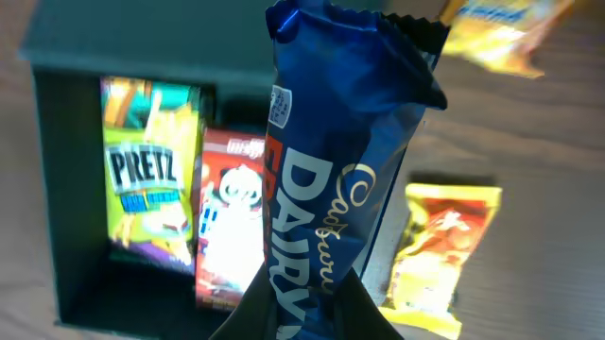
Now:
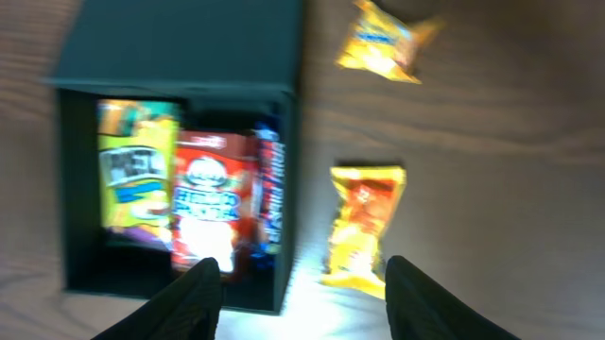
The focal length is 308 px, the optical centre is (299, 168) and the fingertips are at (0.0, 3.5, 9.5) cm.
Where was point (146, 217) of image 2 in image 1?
[161, 233]
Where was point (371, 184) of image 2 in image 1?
[456, 206]
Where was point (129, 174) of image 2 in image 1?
[141, 178]
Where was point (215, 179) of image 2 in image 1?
[254, 197]
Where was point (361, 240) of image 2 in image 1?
[439, 274]
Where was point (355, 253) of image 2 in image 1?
[429, 288]
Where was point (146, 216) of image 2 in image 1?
[161, 232]
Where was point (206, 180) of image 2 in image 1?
[242, 198]
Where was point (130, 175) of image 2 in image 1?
[142, 180]
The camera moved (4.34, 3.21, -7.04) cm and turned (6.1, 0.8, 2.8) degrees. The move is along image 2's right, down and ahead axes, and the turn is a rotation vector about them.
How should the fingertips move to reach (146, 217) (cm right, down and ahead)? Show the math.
Match in image 1: (161, 233)
Lens distortion: small
With the camera's turn undone = (161, 233) rotated by (-6.1, -0.8, -2.8) degrees = (156, 276)
Disparity in y = 276 - 217 = 59 px
Pixels from centre = 276 - 168 = 108 px
Depth = (focal length * move down - pixels from centre * move ahead) / disparity = (308 * 3.21 - 108 * (-7.04)) / 59 = (988.68 - (-760.32)) / 59 = 1749 / 59 = 29.6 cm
Right of the camera: about -14.8 cm
Down from the camera: about 4.8 cm
From the fingertips = (right, down, depth) - fingertips = (-14.8, 4.8, 29.6) - (0.0, 3.5, 9.5) = (-14.8, 1.3, 20.1) cm
Would the fingertips close on that exact spot? no
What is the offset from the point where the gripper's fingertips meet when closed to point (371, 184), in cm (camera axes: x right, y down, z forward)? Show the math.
Match in image 1: (456, 206)
Lens distortion: small
With the camera's turn undone = (456, 206) rotated by (-6.1, -0.8, -2.8) degrees = (456, 232)
Disparity in x = 456 - 371 = 85 px
Pixels from centre = 456 - 299 = 157 px
Depth = (focal length * move right - pixels from centre * move ahead) / disparity = (308 * 4.34 - 157 * (-7.04)) / 85 = (1336.72 - (-1105.28)) / 85 = 2442 / 85 = 28.7 cm
Right of the camera = (x - centre x) * depth / focal length = (371 - 299) * 28.7 / 308 = 6.7 cm
Down from the camera = (y - centre y) * depth / focal length = (184 - 168) * 28.7 / 308 = 1.5 cm
From the fingertips = (right, down, depth) - fingertips = (6.7, 1.5, 28.7) - (0.0, 3.5, 9.5) = (6.7, -2.0, 19.2) cm
Would the fingertips close on that exact spot? no
